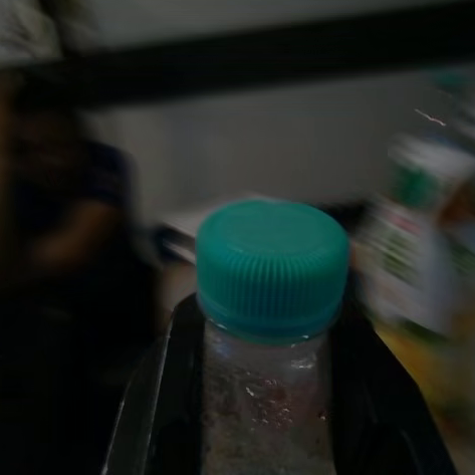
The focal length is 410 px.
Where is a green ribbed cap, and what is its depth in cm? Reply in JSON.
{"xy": [272, 258], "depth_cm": 6.5}
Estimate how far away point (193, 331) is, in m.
0.074
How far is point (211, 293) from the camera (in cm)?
7.0
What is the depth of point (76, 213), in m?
0.932
